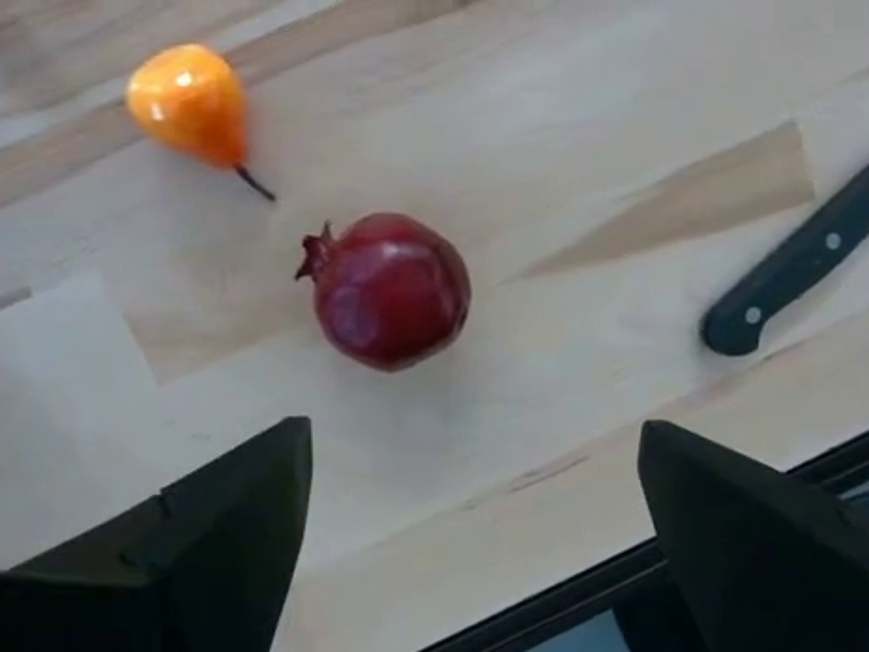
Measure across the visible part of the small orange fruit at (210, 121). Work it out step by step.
True size ≈ 2.8 cm
Opposite edges: (193, 156), (237, 72)
Size in pixels = √((237 - 193)² + (156 - 72)²) = 95 px
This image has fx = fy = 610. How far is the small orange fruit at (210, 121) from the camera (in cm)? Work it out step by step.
Distance = focal length × true size / size in pixels = 610 × 2.8 / 95 = 18.0 cm
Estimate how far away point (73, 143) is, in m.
0.191
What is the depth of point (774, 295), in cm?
22.3
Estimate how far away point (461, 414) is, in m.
0.230
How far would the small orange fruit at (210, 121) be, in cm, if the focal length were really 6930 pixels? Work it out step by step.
Distance = focal length × true size / size in pixels = 6930 × 2.8 / 95 = 204.3 cm
